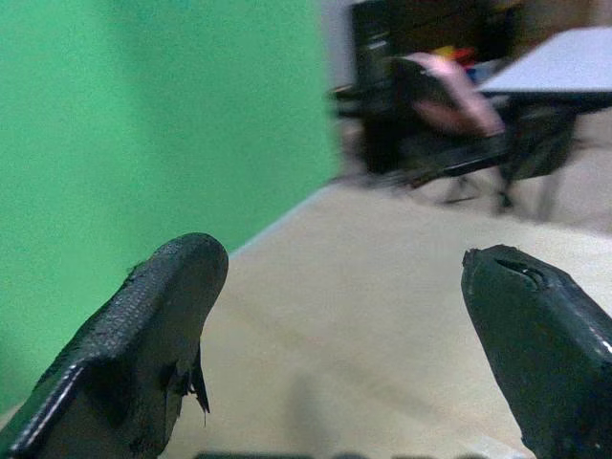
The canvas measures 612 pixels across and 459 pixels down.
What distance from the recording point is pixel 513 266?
0.080 meters

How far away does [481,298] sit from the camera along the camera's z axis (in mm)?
90

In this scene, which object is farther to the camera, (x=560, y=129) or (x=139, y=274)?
(x=560, y=129)

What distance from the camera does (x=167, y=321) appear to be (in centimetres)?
6.9

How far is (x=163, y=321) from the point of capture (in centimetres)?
6.7

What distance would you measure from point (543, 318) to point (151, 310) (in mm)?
69

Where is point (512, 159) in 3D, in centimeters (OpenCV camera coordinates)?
(50.3, -17.3, 96.4)

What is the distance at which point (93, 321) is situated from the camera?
6.2 centimetres

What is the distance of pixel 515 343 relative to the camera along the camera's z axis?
7.9cm

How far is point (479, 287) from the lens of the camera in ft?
0.296

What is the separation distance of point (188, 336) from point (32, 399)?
2.7 cm

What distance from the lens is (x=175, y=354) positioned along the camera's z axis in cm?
7.2

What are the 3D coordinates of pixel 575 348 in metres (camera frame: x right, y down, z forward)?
(0.043, 0.020, 0.063)

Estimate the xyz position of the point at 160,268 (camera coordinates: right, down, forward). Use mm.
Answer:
(-29, 8, 74)

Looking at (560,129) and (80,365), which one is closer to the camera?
(80,365)

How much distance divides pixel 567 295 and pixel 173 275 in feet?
0.234

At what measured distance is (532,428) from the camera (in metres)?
0.073

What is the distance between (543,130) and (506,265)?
0.973m

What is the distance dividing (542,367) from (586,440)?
12 millimetres
